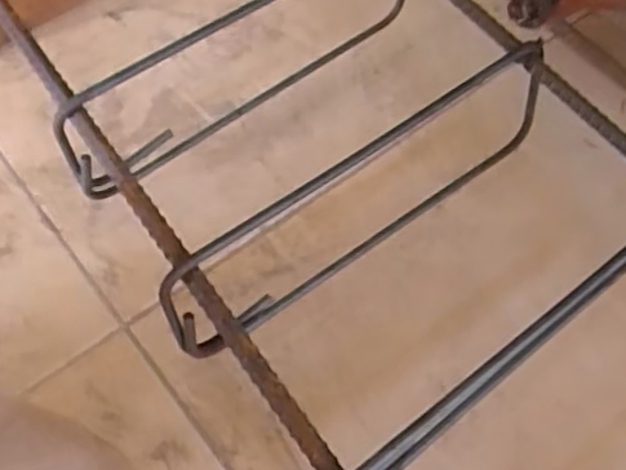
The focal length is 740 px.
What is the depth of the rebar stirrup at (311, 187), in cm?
48.4
